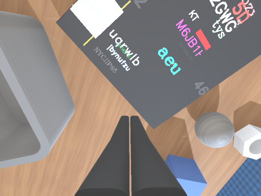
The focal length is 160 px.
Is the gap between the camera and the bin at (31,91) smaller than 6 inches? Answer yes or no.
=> Yes.
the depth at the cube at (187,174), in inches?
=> 8.1 inches, roughly.
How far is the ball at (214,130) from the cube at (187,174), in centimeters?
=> Around 7.3 centimeters, point to point.
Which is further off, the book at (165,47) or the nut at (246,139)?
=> The nut, it's more distant.
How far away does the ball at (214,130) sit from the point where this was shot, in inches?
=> The camera is 6.9 inches from the ball at (214,130).
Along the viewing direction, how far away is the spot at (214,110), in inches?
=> 8.2 inches or so.
